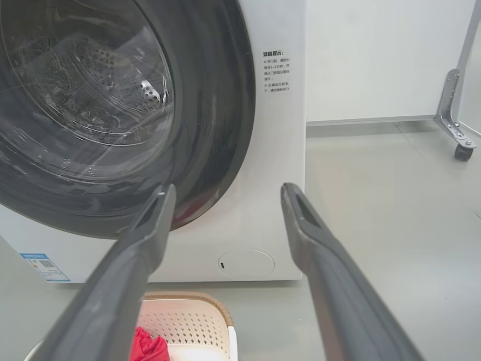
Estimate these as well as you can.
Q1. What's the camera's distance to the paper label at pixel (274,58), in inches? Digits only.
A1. 11.9

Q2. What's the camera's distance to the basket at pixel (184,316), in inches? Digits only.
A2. 18.2

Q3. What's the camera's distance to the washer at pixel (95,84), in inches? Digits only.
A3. 15.4

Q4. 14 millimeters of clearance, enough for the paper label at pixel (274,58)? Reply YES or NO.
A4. NO

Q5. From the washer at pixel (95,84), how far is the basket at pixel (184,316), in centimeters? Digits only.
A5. 39.5

